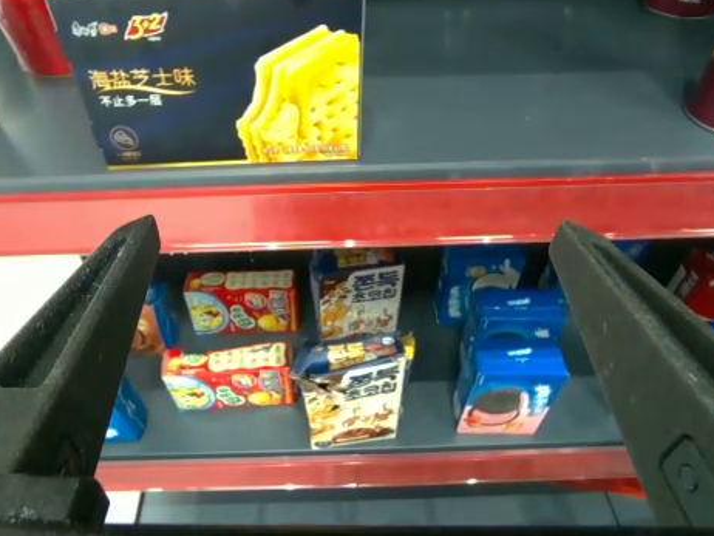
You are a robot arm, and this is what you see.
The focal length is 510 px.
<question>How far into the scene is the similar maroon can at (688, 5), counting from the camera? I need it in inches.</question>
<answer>Roughly 18.0 in</answer>
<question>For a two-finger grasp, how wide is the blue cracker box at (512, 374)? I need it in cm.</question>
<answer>Roughly 11.2 cm</answer>
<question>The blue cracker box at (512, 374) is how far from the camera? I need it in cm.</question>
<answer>Roughly 54.6 cm</answer>
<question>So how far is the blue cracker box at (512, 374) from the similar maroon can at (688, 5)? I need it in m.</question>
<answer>Roughly 0.387 m</answer>
